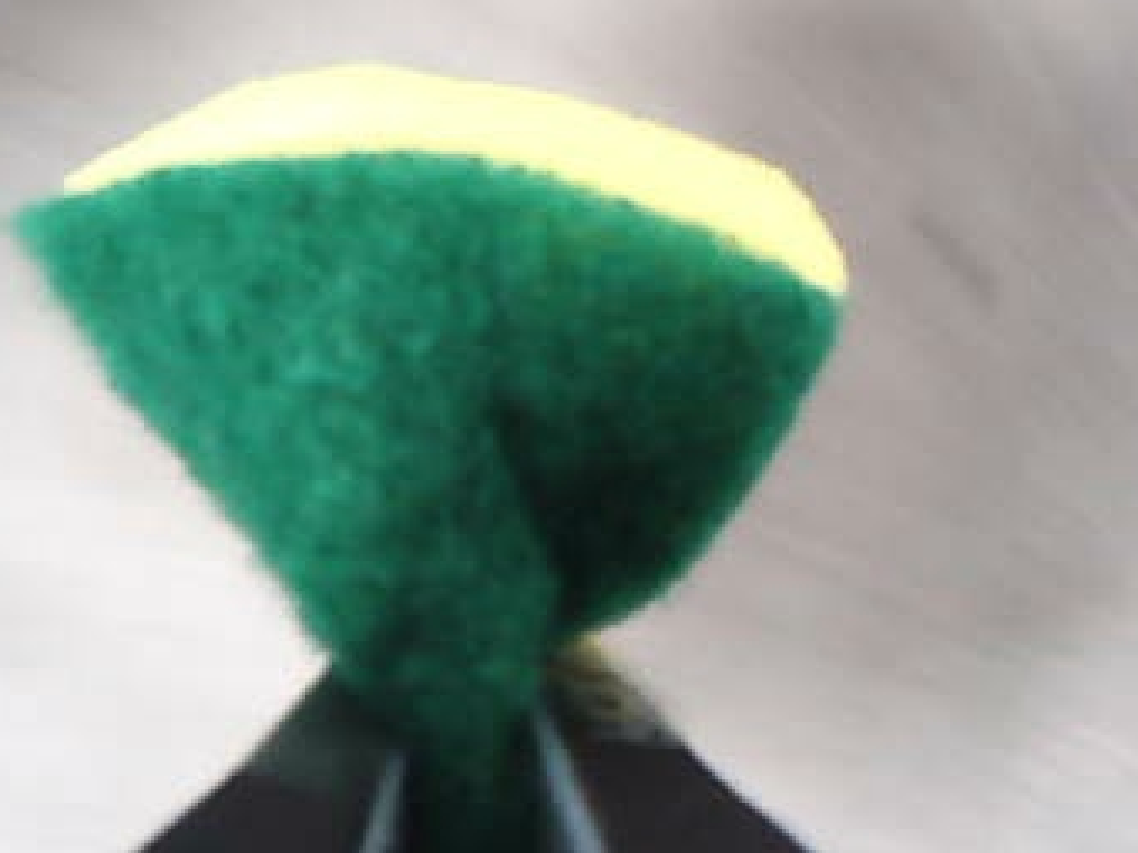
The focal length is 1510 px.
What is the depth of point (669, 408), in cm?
10.4
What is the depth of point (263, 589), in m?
0.21
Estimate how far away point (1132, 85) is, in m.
0.18
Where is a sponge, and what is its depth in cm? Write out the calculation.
Pixel: (481, 344)
Opposite edges: (291, 593), (842, 305)
Apparent size = sqrt((842 - 291)^2 + (593 - 305)^2) = 622 px
True size ≈ 4.5 cm
Depth = focal length * true size / apparent size = 1510 * 4.5 / 622 = 10.9 cm
